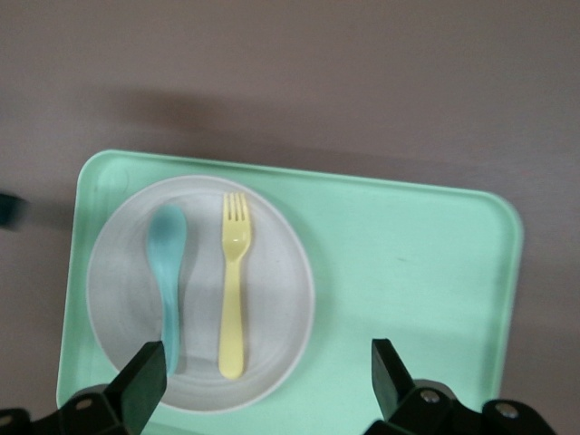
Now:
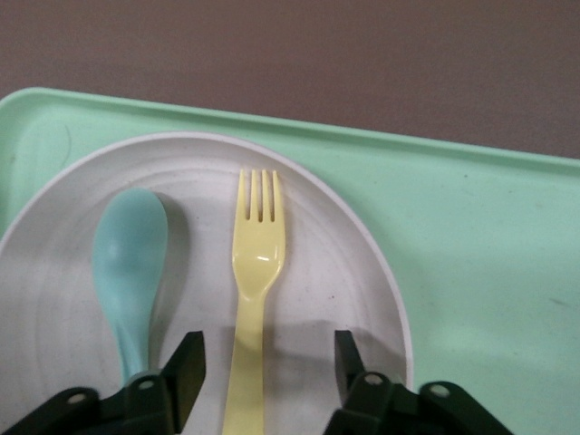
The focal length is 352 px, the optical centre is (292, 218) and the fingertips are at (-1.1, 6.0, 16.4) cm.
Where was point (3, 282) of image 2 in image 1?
[97, 259]
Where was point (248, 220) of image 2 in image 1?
[230, 220]
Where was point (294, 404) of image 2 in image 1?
[259, 323]
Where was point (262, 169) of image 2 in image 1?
[236, 192]
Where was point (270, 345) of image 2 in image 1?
[244, 288]
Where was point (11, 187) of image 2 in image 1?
[95, 205]
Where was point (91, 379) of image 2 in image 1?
[145, 314]
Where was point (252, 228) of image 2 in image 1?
[232, 224]
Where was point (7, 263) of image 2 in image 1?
[99, 249]
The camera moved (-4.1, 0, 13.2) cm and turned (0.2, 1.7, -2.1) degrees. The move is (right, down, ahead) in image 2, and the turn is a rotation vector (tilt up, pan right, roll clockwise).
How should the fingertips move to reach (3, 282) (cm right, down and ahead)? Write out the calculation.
Match in image 1: (97, 259)
Lens distortion: small
Corrected for the turn = (97, 259) rotated by (-0.2, -1.7, 2.1) degrees = (82, 253)
Parallax in x = 82 - 3 = 79 px
Pixels from centre = 82 - 292 = -210 px
Depth = (focal length * move right - pixels from centre * move ahead) / parallax = (352 * (-4.1) - (-210) * 13.2) / 79 = (-1443.2 - (-2772)) / 79 = 1328.8 / 79 = 16.8 cm
Right of the camera ~ -14.0 cm
Down from the camera ~ 3.1 cm
From the fingertips = (right, down, depth) - fingertips = (-14.0, 3.1, 16.8) - (-1.1, 6.0, 16.4) = (-12.9, -2.9, 0.4) cm
Between the fingers? no
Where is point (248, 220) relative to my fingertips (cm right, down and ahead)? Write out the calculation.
Match in image 1: (230, 220)
Lens distortion: small
Corrected for the turn = (230, 220) rotated by (-0.2, -1.7, 2.1) degrees = (219, 219)
Parallax in x = 219 - 248 = -29 px
Pixels from centre = 219 - 292 = -73 px
Depth = (focal length * move right - pixels from centre * move ahead) / parallax = (352 * (-4.1) - (-73) * 13.2) / (-29) = (-1443.2 - (-963.6)) / (-29) = -479.6 / (-29) = 16.5 cm
Right of the camera = (x - centre x) * depth / focal length = (248 - 292) * 16.5 / 352 = -2.1 cm
Down from the camera = (y - centre y) * depth / focal length = (220 - 218) * 16.5 / 352 = 0.1 cm
From the fingertips = (right, down, depth) - fingertips = (-2.1, 0.1, 16.5) - (-1.1, 6.0, 16.4) = (-1.0, -5.9, 0.1) cm
Between the fingers? no
